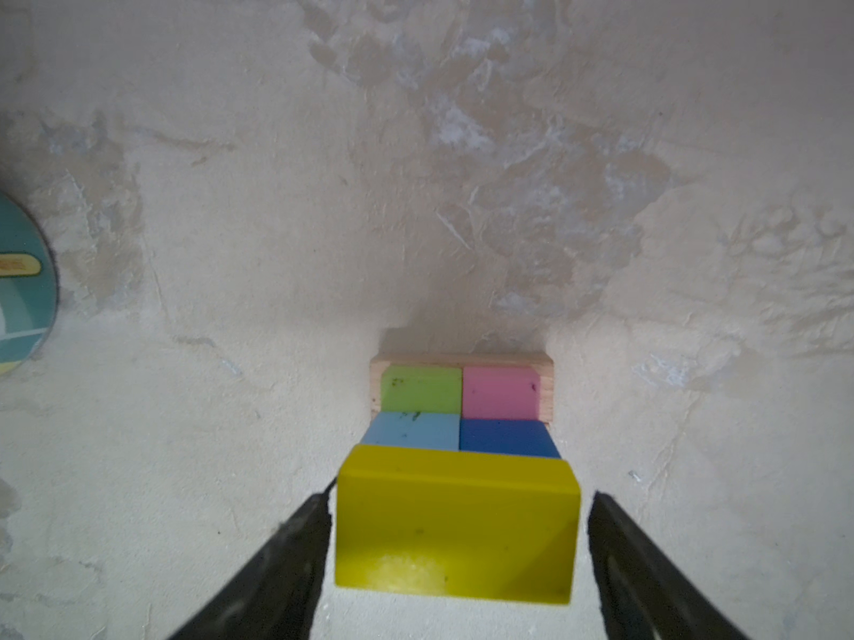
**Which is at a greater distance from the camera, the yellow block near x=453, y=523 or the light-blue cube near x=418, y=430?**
The light-blue cube sits farther back.

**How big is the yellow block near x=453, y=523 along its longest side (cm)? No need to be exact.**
It comes to about 6cm.

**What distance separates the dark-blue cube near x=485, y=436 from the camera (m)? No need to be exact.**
The camera is 0.12m from the dark-blue cube near x=485, y=436.

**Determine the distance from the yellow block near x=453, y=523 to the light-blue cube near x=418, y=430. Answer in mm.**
Approximately 34mm.

